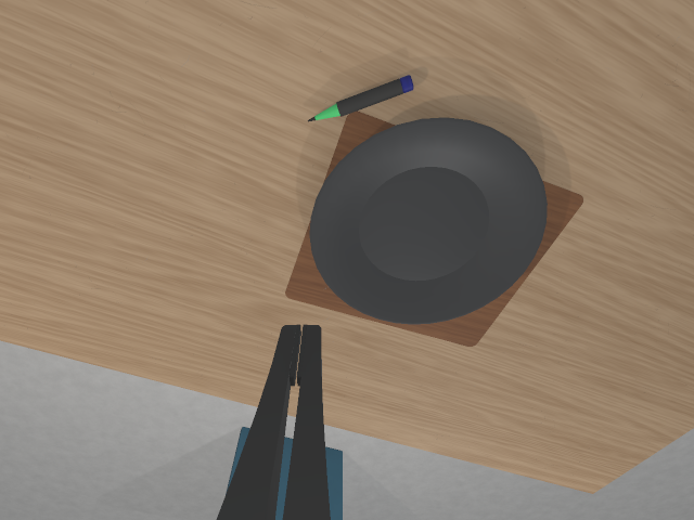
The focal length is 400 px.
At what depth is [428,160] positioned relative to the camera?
378mm

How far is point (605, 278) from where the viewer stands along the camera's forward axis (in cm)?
46.5

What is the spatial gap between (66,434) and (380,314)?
2222 mm

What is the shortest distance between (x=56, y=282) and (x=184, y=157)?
232 millimetres

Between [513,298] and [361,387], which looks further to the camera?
[361,387]

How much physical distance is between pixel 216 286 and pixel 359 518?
8.412 ft

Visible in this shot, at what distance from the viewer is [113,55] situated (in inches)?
13.09

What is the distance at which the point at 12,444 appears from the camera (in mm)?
2016

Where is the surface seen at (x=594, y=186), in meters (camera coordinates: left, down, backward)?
(-0.248, -0.073, -0.401)

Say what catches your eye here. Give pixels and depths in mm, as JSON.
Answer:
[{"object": "marker", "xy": [368, 99], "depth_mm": 341}, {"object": "plate", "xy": [428, 221], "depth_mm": 416}]

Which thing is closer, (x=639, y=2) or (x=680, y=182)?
(x=639, y=2)

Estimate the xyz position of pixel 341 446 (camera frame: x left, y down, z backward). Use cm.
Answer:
(3.1, 95.8, -205.2)

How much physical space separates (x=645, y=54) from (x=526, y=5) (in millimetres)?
114

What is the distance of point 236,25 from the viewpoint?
12.65 inches

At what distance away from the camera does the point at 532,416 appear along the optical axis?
60.8cm

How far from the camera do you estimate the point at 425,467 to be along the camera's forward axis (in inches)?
85.27

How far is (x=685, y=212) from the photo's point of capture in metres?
0.418

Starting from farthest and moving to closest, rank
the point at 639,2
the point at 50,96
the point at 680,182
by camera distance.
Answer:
the point at 680,182
the point at 50,96
the point at 639,2
